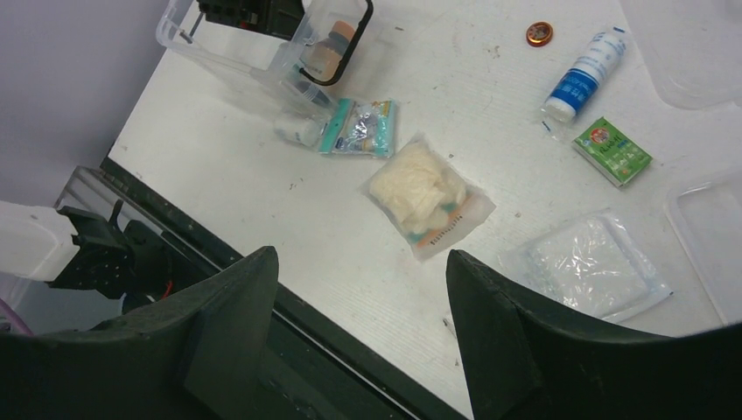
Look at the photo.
The gripper's remaining advance to be level with the green sachet at pixel (x=612, y=151) is 17.4 centimeters.
The green sachet at pixel (x=612, y=151) lies to the gripper's right.
